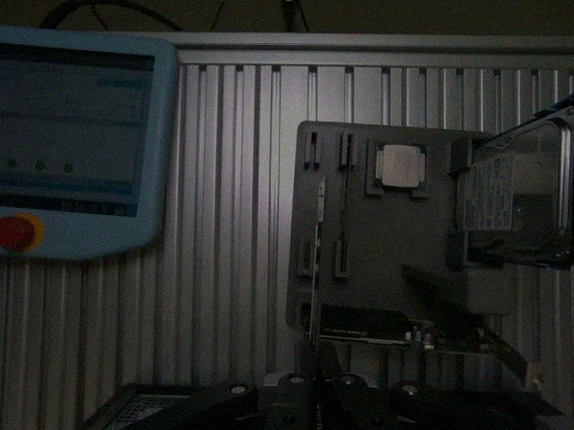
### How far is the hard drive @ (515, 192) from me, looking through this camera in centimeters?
26.6 centimetres

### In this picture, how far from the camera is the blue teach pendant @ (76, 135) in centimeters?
35.0 centimetres

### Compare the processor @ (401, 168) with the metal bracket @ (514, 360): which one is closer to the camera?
The metal bracket

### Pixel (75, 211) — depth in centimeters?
34.2 centimetres

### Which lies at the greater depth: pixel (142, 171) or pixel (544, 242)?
Pixel (142, 171)

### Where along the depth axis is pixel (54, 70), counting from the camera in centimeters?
35.4 centimetres

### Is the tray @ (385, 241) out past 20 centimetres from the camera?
Yes

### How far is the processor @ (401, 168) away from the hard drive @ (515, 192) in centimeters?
11.2 centimetres

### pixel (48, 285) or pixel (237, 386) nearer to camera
Pixel (237, 386)

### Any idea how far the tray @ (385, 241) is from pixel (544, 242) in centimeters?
15.1 centimetres

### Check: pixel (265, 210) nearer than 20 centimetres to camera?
No

